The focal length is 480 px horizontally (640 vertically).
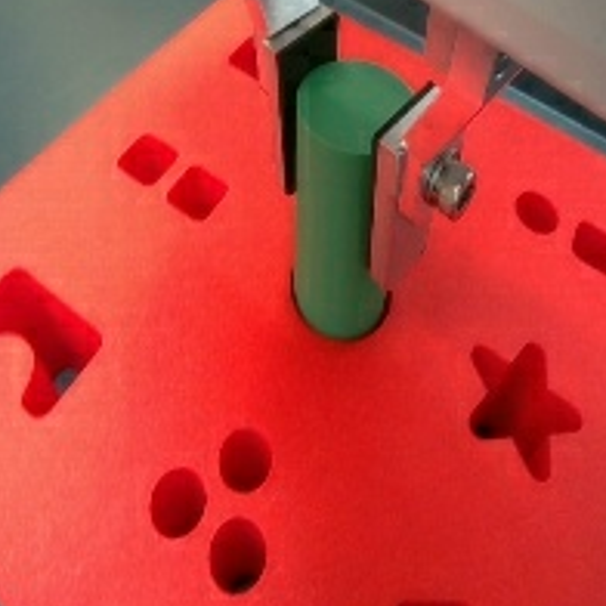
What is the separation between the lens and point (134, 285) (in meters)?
0.166

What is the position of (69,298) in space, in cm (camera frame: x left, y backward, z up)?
(7.7, -16.2, 0.1)

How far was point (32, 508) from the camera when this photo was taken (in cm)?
13.1

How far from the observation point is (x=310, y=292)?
0.503ft

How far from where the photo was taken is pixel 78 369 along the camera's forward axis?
7.84 inches

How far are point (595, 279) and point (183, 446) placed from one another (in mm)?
155

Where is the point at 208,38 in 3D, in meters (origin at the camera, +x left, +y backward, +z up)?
(0.045, -0.232, 0.095)

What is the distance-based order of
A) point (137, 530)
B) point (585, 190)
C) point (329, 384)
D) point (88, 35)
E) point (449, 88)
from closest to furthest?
point (449, 88)
point (137, 530)
point (329, 384)
point (585, 190)
point (88, 35)

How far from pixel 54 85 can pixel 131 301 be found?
0.182m

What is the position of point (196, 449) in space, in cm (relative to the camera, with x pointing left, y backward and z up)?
(3.1, -14.1, -3.2)

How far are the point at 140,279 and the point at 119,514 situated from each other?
2.38 inches

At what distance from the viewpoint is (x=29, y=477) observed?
0.443ft

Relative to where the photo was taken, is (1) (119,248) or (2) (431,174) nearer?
(2) (431,174)

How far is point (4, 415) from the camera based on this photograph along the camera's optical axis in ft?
0.469

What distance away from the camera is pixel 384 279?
0.135 meters

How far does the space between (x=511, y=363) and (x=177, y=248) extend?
0.120 metres

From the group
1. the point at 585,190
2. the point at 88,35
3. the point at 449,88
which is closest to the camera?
the point at 449,88

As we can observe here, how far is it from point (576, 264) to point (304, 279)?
10.8 centimetres

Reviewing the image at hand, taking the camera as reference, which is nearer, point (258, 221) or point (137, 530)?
point (137, 530)

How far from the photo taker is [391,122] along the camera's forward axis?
0.387 ft

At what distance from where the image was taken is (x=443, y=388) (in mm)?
154

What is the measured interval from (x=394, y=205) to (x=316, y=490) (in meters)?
0.064

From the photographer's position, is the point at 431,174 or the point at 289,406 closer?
the point at 431,174
